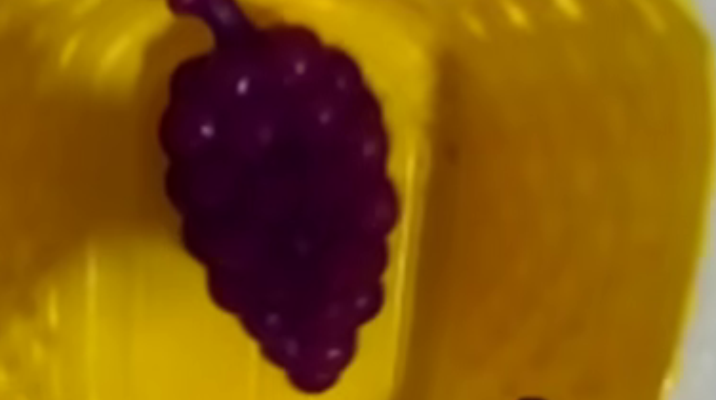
Q1. Estimate the distance between the camera and pixel (x=19, y=286). Answer in centimeters. Roughly is fine. Don't use digits.
A1. twenty-one centimetres

Q2. What depth does the camera see pixel (x=419, y=338) at (centimeters)? Roughly is fine. Don't use digits.
A2. twenty-seven centimetres

Q3. I want to know how far pixel (x=419, y=338) is from pixel (x=667, y=359). Answer in centimeters. Roughly is fine. Don't use digits.
A3. twelve centimetres

